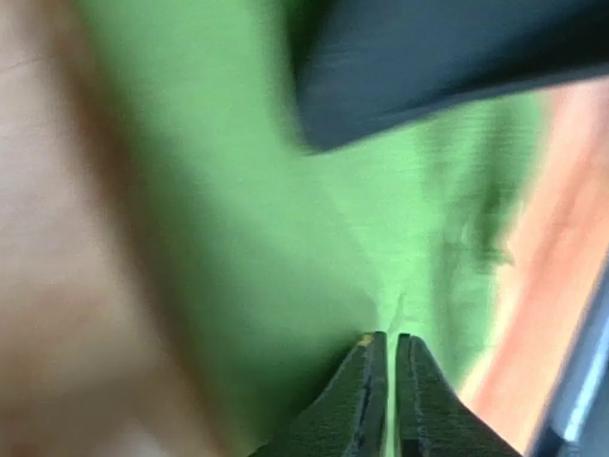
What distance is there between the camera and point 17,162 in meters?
0.101

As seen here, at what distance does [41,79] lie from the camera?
101mm

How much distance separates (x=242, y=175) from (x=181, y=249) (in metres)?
0.015

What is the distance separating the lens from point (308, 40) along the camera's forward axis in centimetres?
12.4

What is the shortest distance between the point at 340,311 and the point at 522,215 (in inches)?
4.27

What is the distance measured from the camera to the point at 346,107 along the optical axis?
12.4cm

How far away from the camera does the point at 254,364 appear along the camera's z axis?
0.136m

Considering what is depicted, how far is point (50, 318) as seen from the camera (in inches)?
4.30

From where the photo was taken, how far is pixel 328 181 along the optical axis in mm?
138

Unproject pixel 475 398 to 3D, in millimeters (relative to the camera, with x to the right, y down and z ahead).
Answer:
(54, 53, 236)

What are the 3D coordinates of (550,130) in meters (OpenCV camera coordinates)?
(0.079, -0.031, 0.243)

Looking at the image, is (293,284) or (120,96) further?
(293,284)

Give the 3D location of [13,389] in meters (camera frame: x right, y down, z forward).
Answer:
(-0.038, 0.021, 0.107)

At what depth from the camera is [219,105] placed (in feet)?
0.375

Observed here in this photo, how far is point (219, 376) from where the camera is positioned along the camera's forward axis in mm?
135

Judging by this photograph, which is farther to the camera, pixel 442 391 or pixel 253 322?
pixel 253 322

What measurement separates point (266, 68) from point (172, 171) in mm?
21

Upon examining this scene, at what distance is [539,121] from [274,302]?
0.380 ft
